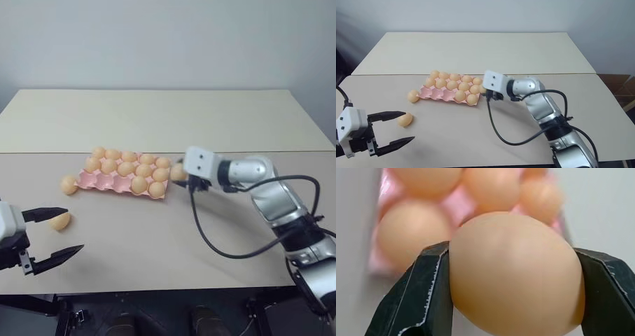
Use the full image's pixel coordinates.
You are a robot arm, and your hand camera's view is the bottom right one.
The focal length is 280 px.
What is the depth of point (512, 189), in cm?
18.4
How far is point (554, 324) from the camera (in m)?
0.082
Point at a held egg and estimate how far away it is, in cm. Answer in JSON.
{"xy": [514, 276], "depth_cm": 8.0}
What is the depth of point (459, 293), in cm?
8.5
